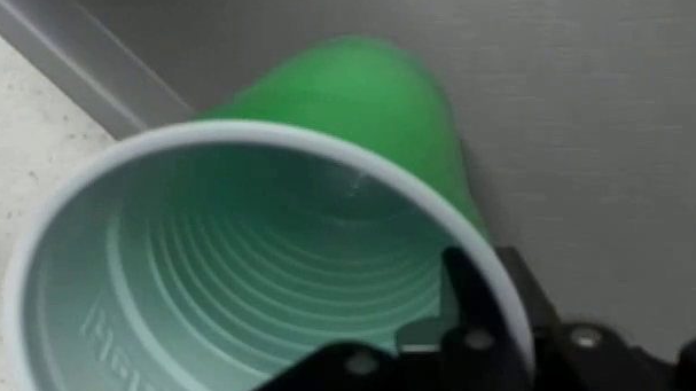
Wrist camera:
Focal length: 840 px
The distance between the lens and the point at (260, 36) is 27.5 cm.
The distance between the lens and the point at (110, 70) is 28.0 cm.
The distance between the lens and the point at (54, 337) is 15.8 cm.
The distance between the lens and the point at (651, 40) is 26.0 cm.
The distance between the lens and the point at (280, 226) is 23.7 cm.
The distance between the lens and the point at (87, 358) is 16.6 cm.
